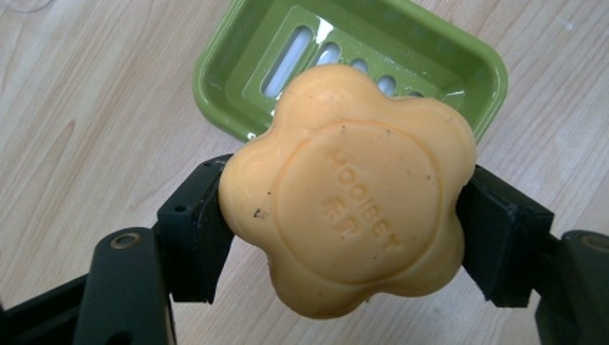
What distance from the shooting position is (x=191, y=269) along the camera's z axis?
0.233 ft

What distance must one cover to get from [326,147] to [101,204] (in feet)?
0.557

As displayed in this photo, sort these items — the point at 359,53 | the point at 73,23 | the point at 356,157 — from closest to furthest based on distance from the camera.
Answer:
1. the point at 356,157
2. the point at 359,53
3. the point at 73,23

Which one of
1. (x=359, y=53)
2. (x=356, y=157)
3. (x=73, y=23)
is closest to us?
(x=356, y=157)

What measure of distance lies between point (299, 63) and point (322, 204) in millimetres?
114

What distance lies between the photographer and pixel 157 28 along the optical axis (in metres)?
0.180

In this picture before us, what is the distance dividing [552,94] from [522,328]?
131 mm

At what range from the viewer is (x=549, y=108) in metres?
0.169

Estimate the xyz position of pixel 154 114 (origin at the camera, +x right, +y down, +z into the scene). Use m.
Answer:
(-0.088, -0.034, 0.181)

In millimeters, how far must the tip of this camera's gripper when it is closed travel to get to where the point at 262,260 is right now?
85

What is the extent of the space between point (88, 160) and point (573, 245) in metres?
0.216

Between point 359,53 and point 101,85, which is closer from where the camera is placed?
point 359,53

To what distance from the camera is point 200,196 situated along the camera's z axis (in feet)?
0.245

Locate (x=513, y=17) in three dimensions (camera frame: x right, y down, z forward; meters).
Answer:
(0.114, -0.084, 0.168)

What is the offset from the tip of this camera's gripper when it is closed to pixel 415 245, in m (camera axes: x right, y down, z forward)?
(0.015, 0.008, -0.045)

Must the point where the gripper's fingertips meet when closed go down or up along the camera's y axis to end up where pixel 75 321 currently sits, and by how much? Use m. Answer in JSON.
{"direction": "down", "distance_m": 0.021}

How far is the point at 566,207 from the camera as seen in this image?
0.170 metres

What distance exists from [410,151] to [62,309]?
0.077m

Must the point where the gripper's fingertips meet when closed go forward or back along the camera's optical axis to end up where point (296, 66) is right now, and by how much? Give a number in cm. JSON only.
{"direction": "forward", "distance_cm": 4.8}

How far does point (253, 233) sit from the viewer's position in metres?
0.070

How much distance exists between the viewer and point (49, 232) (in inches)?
7.16

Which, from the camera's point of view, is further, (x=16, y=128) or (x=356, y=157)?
(x=16, y=128)

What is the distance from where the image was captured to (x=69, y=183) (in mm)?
180

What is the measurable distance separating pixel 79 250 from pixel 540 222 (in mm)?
219

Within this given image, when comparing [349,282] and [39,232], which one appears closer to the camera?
[349,282]

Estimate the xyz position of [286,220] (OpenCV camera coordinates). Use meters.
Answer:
(-0.004, 0.010, 0.066)

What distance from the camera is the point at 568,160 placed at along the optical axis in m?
0.169
